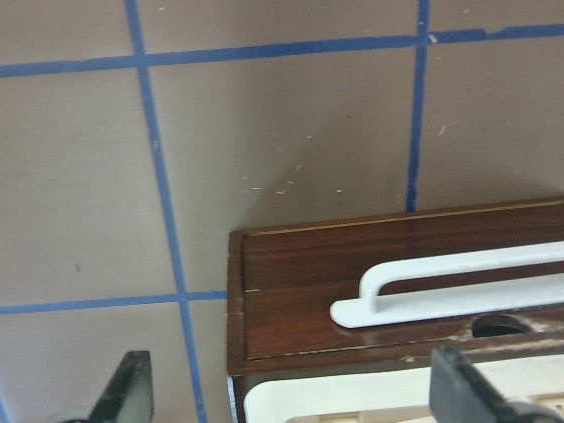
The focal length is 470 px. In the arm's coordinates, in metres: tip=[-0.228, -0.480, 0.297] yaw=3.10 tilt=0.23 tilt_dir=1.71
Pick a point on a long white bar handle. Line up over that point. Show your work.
Long white bar handle: at (368, 310)
Spot straight below the gripper: (263, 143)
Gap right in the image ~ 0.063 m
Gap up in the image ~ -0.072 m
Image right, in the arm's axes = (cos(yaw), sin(yaw)) = (cos(3.10), sin(3.10)) = (-0.999, 0.042)
Image up, in the arm's axes = (-sin(yaw), cos(yaw)) = (-0.042, -0.999)
Move = gap right * image right + gap up * image up = 0.063 * (-0.999, 0.042) + (-0.072) * (-0.042, -0.999) = (-0.060, 0.075) m
Target = tip + move = (-0.228, -0.480) + (-0.060, 0.075) = (-0.288, -0.405) m
Length of the move = sqrt((-0.060)**2 + 0.075**2) = 0.096 m
Lined up already (within 0.02 m)? 0.096 >= 0.02, so no
